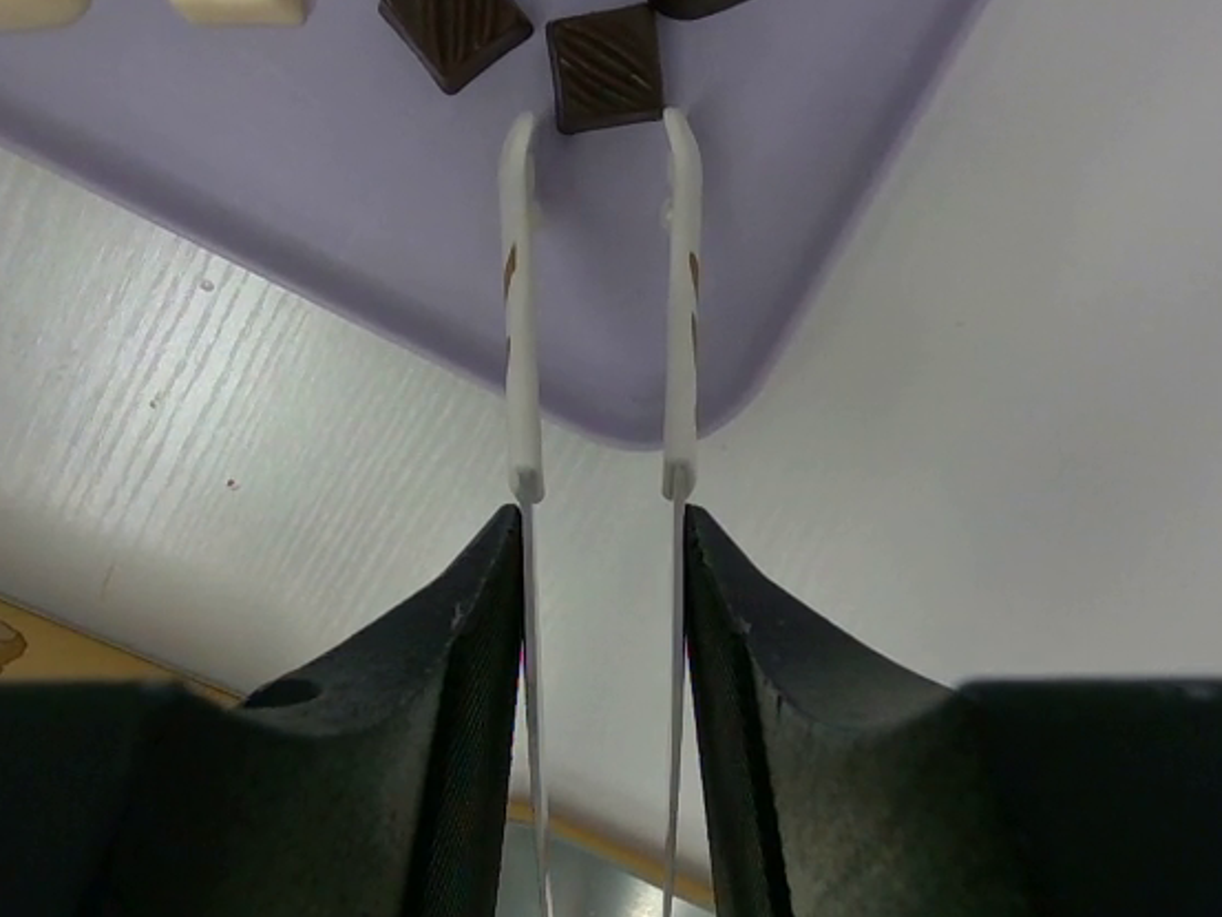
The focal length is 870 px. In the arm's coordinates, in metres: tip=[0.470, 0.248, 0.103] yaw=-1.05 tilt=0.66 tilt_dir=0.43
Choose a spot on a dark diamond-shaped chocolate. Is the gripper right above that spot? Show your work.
Dark diamond-shaped chocolate: pixel (447, 5)
Where the gripper would land: (579, 417)
Gap right in the image ≈ -0.030 m
Gap up in the image ≈ 0.100 m
Image right, in the arm's axes = (cos(yaw), sin(yaw)) = (cos(-1.05), sin(-1.05)) = (0.498, -0.867)
Image up, in the arm's axes = (-sin(yaw), cos(yaw)) = (0.867, 0.498)
Move = gap right * image right + gap up * image up = -0.030 * (0.498, -0.867) + 0.100 * (0.867, 0.498) = (0.072, 0.076) m
Goal = tip + move = (0.470, 0.248) + (0.072, 0.076) = (0.542, 0.324) m
Length of the move = sqrt(0.072^2 + 0.076^2) = 0.105 m
Lined up (within 0.02 m)? 0.105 >= 0.02, so no
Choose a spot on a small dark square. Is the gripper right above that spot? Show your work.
Small dark square: pixel (604, 51)
Where the gripper would land: (579, 417)
Gap right in the image ≈ 0.006 m
Gap up in the image ≈ 0.090 m
Image right, in the arm's axes = (cos(yaw), sin(yaw)) = (cos(-1.05), sin(-1.05)) = (0.498, -0.867)
Image up, in the arm's axes = (-sin(yaw), cos(yaw)) = (0.867, 0.498)
Move = gap right * image right + gap up * image up = 0.006 * (0.498, -0.867) + 0.090 * (0.867, 0.498) = (0.081, 0.040) m
Goal = tip + move = (0.470, 0.248) + (0.081, 0.040) = (0.551, 0.288) m
Length of the move = sqrt(0.081^2 + 0.040^2) = 0.090 m
Lined up (within 0.02 m)? 0.090 >= 0.02, so no
